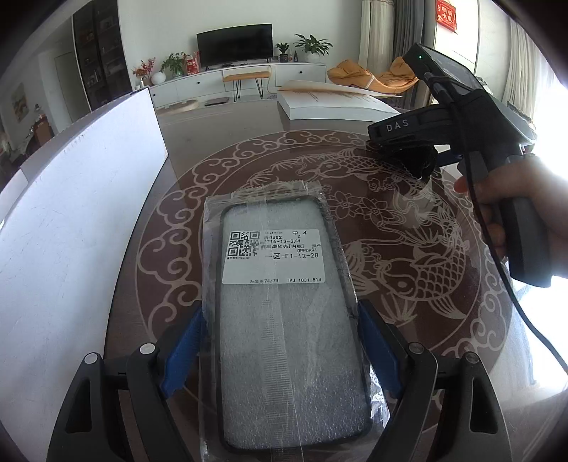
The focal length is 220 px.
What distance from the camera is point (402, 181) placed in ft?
0.639

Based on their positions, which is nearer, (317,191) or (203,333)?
(203,333)

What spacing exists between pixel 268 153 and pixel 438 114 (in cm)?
17.7

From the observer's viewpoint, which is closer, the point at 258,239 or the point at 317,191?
the point at 258,239

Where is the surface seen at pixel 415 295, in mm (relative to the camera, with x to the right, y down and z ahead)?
(90, 32, 120)

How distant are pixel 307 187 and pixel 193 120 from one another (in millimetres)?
285

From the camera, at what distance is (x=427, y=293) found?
0.395ft

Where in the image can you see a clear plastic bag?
(284, 320)

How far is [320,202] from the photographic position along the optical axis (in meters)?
0.154

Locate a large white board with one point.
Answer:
(71, 220)

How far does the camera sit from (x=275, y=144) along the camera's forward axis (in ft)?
0.785

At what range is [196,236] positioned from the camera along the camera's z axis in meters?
0.155

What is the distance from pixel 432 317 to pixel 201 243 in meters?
0.167

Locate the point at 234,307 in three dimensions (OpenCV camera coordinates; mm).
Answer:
(-23, 32, 110)

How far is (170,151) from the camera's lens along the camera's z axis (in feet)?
0.821

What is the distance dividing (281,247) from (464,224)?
0.615 ft

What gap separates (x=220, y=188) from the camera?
7.47 inches

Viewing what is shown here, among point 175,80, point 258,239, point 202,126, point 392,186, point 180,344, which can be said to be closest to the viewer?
point 180,344

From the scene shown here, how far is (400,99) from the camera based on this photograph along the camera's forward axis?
172.9 centimetres
